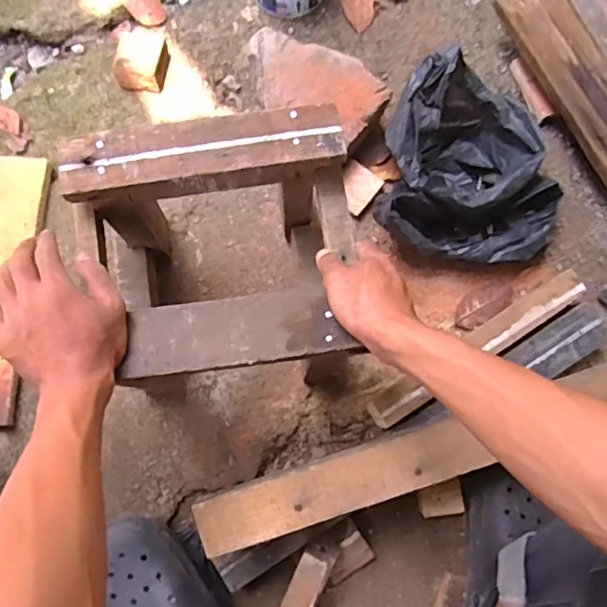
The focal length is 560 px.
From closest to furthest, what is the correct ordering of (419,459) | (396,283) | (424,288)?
(396,283)
(419,459)
(424,288)

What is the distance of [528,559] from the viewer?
568mm

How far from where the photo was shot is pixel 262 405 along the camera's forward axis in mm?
717

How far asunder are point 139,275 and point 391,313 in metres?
0.348

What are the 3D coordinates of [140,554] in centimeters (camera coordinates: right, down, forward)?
(-18.2, 28.0, 61.6)

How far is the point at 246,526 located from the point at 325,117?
0.413 m

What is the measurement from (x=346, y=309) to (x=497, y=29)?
0.598 meters

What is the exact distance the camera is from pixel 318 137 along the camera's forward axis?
524 mm

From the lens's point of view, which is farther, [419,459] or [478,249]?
[478,249]

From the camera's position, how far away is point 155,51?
0.769 meters

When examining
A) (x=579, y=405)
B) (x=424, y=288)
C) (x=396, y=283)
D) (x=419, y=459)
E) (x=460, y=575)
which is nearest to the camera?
(x=579, y=405)

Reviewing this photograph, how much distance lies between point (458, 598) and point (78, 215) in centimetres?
60.9

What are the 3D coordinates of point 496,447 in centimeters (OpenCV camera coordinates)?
(12.8, 9.6, 37.8)

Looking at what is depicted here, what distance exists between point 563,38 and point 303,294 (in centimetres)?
56.9

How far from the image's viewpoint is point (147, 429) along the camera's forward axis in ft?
2.318

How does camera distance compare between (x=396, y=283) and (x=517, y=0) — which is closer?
(x=396, y=283)

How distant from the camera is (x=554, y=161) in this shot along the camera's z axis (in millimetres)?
801

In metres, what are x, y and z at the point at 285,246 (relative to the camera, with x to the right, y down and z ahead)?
(-0.024, -0.077, 0.754)

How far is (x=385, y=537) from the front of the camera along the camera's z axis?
703 mm

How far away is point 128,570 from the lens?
2.001 ft

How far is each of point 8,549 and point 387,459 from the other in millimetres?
391

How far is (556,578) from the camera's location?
1.785ft
